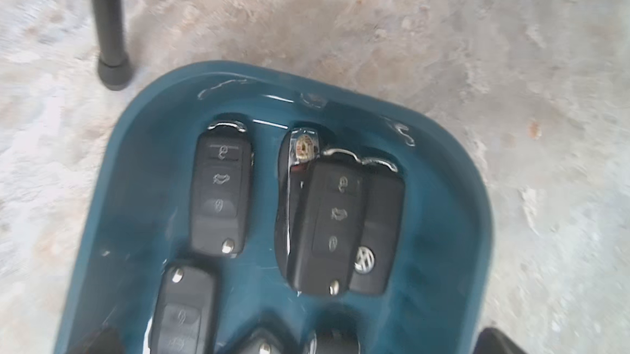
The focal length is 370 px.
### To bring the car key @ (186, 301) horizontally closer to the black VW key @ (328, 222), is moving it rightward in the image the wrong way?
No

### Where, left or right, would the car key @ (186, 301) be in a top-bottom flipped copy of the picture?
Left

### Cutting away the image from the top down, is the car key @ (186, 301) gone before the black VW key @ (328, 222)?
No

